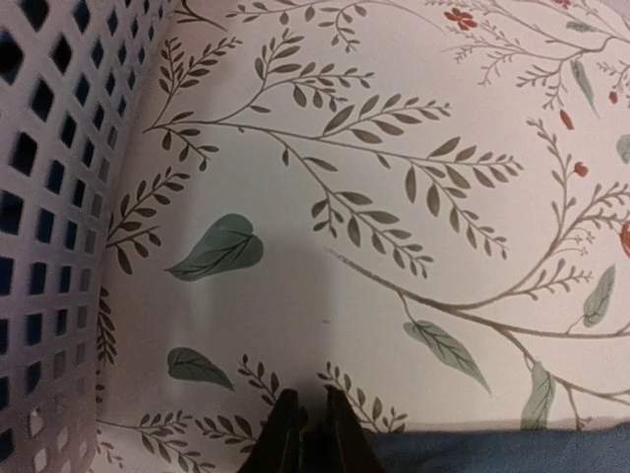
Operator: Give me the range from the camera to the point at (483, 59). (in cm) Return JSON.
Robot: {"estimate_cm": 11.9}
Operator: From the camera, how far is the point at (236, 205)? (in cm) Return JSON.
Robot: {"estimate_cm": 10.7}
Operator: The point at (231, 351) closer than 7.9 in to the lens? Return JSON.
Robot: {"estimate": true}
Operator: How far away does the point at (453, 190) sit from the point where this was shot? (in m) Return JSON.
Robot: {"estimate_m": 0.108}
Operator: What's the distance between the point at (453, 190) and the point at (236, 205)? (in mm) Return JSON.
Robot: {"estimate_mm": 73}
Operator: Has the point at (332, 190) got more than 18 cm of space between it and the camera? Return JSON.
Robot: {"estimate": false}
